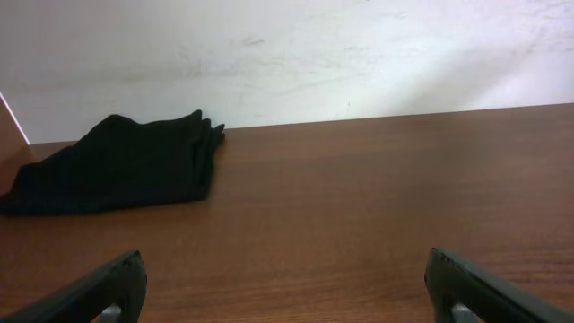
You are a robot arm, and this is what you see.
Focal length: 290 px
Looking down the gripper's axis, the fingertips are behind the black garment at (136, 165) by 34.8 cm.
Relative to the jaws, the side-to-side position of the black garment is 24.6 cm to the left.
